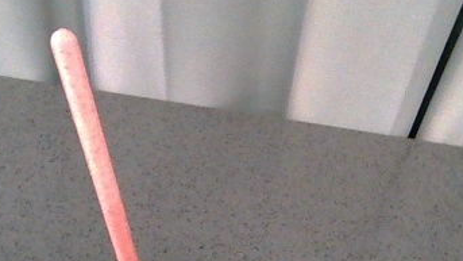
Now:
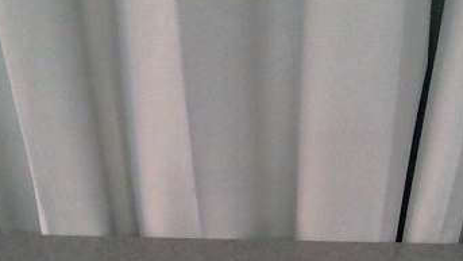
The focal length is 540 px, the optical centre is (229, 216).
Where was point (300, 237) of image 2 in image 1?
[291, 115]
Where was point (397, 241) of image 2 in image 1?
[410, 137]
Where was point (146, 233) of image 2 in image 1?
[96, 84]
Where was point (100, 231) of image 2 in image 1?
[36, 75]
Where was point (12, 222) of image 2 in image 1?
out of view
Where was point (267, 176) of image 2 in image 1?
[261, 29]
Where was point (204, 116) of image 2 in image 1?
out of view
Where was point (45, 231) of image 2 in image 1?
out of view
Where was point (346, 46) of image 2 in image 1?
out of view
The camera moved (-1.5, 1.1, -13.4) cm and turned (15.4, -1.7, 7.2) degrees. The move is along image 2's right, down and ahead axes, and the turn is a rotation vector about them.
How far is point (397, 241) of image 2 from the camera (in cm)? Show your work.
Same point in image 1: (410, 137)
Lens distortion: small
With the camera's turn undone = (410, 137) rotated by (-15.4, 1.7, -7.2) degrees = (424, 259)
Disparity in x = 424 - 397 = 27 px
Pixels from centre = 424 - 229 = 195 px
Depth = (focal length * move right - pixels from centre * move ahead) / disparity = (540 * (-1.5) - 195 * (-13.4)) / 27 = (-810 - (-2613)) / 27 = 1803 / 27 = 66.8 cm
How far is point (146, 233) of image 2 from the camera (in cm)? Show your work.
Same point in image 1: (96, 84)
Lens distortion: small
With the camera's turn undone = (96, 84) rotated by (-15.4, 1.7, -7.2) degrees = (110, 248)
Disparity in x = 110 - 146 = -36 px
Pixels from centre = 110 - 229 = -119 px
Depth = (focal length * move right - pixels from centre * move ahead) / disparity = (540 * (-1.5) - (-119) * (-13.4)) / (-36) = (-810 - 1594.6) / (-36) = -2404.6 / (-36) = 66.8 cm
